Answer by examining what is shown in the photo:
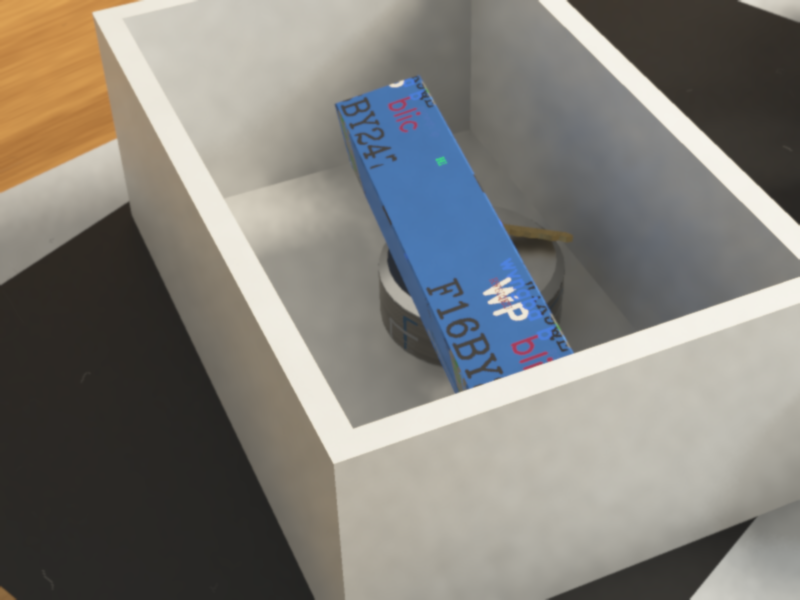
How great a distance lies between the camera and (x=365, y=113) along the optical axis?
2.095ft

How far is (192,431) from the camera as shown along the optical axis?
0.612m

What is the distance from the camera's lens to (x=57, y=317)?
2.191 feet

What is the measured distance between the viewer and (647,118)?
579 mm

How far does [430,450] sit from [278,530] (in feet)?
0.453

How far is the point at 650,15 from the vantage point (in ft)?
2.807

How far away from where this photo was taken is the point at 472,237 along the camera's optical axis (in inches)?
22.48

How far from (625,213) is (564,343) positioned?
12.0 centimetres

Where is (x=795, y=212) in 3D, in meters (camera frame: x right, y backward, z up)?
(0.202, -0.713, 0.045)

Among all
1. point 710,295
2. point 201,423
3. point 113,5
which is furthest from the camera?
point 113,5

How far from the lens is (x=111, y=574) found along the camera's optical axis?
0.556 m

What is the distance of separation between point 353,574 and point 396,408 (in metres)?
0.143

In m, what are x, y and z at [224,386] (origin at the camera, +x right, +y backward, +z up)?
(-0.076, -0.602, -0.037)

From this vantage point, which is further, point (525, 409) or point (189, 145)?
point (189, 145)

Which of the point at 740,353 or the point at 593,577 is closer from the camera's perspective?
the point at 740,353

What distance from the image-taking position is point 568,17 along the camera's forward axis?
2.066 ft

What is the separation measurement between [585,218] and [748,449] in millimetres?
166
